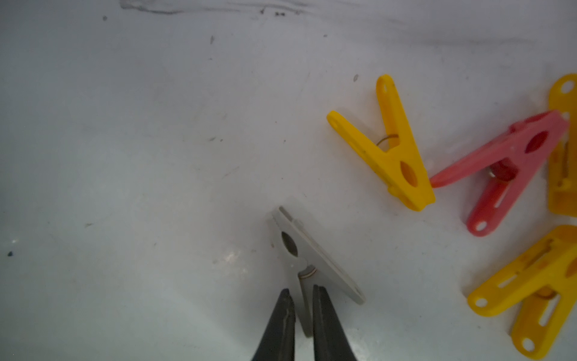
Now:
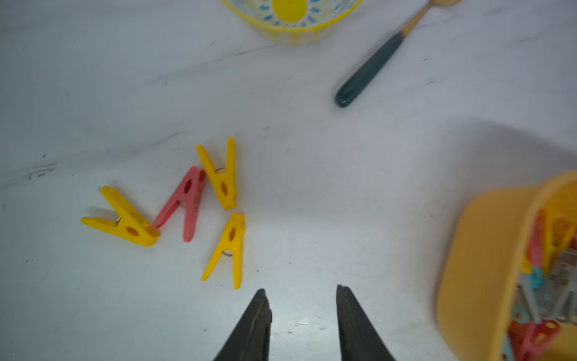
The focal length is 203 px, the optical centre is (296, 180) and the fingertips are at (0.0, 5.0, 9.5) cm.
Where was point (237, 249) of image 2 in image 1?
[567, 293]
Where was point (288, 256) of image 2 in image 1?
out of view
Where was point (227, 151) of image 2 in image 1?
out of view
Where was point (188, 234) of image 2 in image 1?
[484, 223]
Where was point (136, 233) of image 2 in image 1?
[413, 180]
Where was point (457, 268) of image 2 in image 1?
out of view
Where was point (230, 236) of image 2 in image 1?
[568, 270]
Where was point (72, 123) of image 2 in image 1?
out of view
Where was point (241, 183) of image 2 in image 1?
out of view
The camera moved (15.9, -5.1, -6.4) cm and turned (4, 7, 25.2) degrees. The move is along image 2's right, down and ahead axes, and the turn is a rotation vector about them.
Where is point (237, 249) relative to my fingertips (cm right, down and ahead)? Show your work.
Match in image 1: (567, 293)
Lens distortion: small
Without the rotation = (567, 293) rotated by (-4, -7, -25.2) degrees = (533, 186)
Disparity in x = 533 - 237 = 296 px
Pixels from centre = 533 - 296 = 237 px
Depth = (focal length * move right - pixels from centre * move ahead) / disparity = (203 * 15.9 - 237 * (-6.4)) / 296 = (3227.7 - (-1516.8)) / 296 = 4744.5 / 296 = 16.0 cm
Right of the camera ~ -4.6 cm
Down from the camera ~ 5.1 cm
Offset = (right, down, depth) - fingertips = (-4.6, 5.1, 16.0) - (0.0, 5.0, 9.5) = (-4.6, 0.1, 6.5) cm
Between the fingers? no
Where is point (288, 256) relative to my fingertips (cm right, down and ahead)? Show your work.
Match in image 1: out of view, so can't triangulate
Estimated depth ~ 17.3 cm
Right of the camera ~ -0.6 cm
Down from the camera ~ 6.1 cm
Offset = (right, down, depth) - fingertips = (-0.6, 6.1, 17.3) - (0.0, 5.0, 9.5) = (-0.6, 1.1, 7.8) cm
Between the fingers? no
